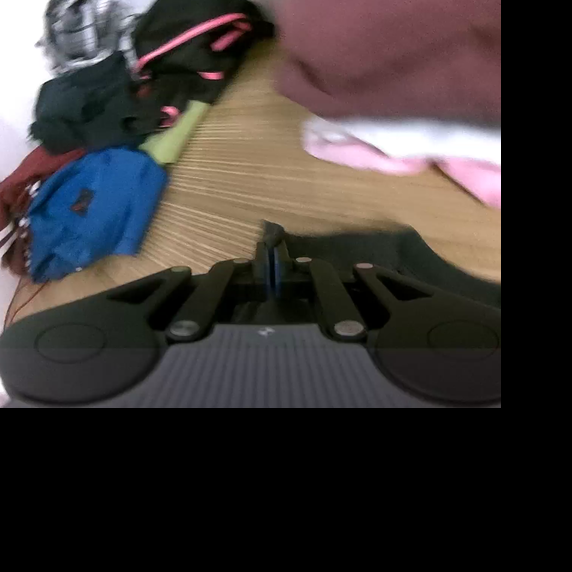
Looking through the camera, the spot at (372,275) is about 8.5 centimeters away.
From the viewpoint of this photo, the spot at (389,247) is 16.1 centimeters away.
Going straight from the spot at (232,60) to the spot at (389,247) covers 33.1 centimeters.
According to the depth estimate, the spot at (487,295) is 10.9 centimeters from the camera.
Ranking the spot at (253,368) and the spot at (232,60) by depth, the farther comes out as the spot at (232,60).
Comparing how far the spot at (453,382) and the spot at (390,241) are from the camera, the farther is the spot at (390,241).
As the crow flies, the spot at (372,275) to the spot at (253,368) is 5.4 centimeters.
